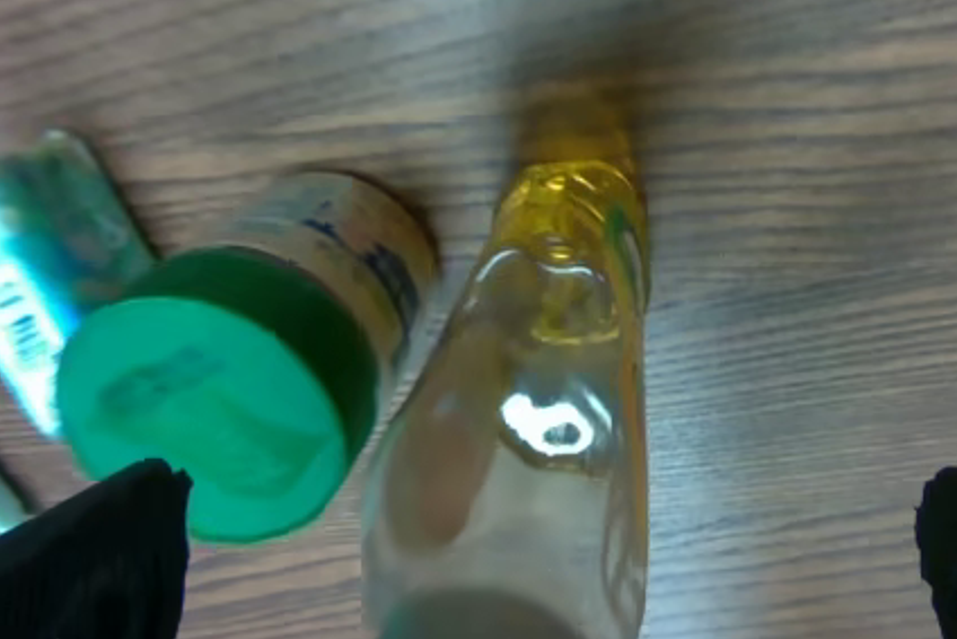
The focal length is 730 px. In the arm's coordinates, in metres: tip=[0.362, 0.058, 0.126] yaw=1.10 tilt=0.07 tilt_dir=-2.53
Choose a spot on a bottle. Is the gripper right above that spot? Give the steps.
Bottle: pixel (504, 511)
Where the gripper would land: (572, 470)
Error right in the image ≈ -0.009 m
Error up in the image ≈ -0.002 m
Image right, in the arm's axes = (cos(yaw), sin(yaw)) = (cos(1.10), sin(1.10)) = (0.454, 0.891)
Image up, in the arm's axes = (-sin(yaw), cos(yaw)) = (-0.891, 0.454)
Move = error right × image right + error up × image up = -0.009 × (0.454, 0.891) + (-0.002) × (-0.891, 0.454) = (-0.002, -0.009) m
New position = tip + move = (0.362, 0.058) + (-0.002, -0.009) = (0.360, 0.049) m
Distance to move = √((-0.002)² + (-0.009)²) = 0.009 m
Lined up (within 0.02 m)? 0.009 < 0.02, so yes
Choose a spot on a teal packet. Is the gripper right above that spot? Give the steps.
Teal packet: pixel (14, 226)
Where the gripper would land: (572, 470)
Error right in the image ≈ -0.150 m
Error up in the image ≈ -0.002 m
Image right, in the arm's axes = (cos(yaw), sin(yaw)) = (cos(1.10), sin(1.10)) = (0.454, 0.891)
Image up, in the arm's axes = (-sin(yaw), cos(yaw)) = (-0.891, 0.454)
Move = error right × image right + error up × image up = -0.150 × (0.454, 0.891) + (-0.002) × (-0.891, 0.454) = (-0.066, -0.135) m
New position = tip + move = (0.362, 0.058) + (-0.066, -0.135) = (0.296, -0.077) m
Distance to move = √((-0.066)² + (-0.135)²) = 0.150 m
Lined up (within 0.02 m)? 0.150 ≥ 0.02, so no
